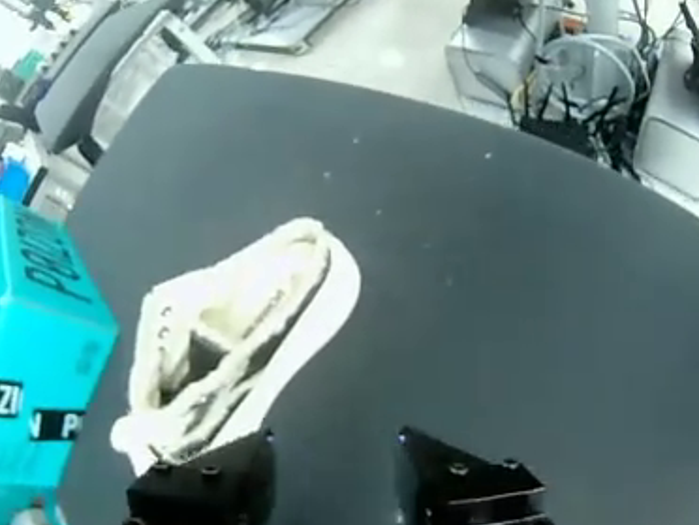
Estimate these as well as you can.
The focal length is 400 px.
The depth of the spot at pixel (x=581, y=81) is 89.2 centimetres.
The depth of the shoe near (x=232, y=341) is 24.0 centimetres.
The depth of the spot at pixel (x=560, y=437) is 20.3 centimetres.
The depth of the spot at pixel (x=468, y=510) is 7.0 centimetres.
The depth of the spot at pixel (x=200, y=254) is 40.0 centimetres.
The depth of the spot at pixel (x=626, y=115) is 80.6 centimetres.
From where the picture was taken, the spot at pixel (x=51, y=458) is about 37.5 centimetres away.
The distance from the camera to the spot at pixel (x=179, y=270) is 40.7 centimetres.
